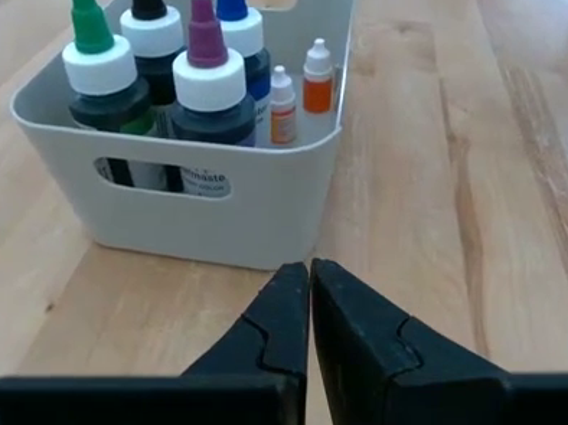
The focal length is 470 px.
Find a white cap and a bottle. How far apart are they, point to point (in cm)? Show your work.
White cap: at (103, 75), depth ~ 18.4 cm
Bottle: at (111, 105), depth ~ 19.3 cm
Offset in the image plane ~ 1.0 cm
Depth offset = 19.3 - 18.4 = 0.9 cm
Straight-line distance = sqrt(offset in the image plane**2 + depth offset**2) = sqrt(1.0**2 + 0.9**2) = 1.3 cm
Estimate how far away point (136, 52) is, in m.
0.211
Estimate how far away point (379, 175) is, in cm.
27.7
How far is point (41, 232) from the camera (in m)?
0.251
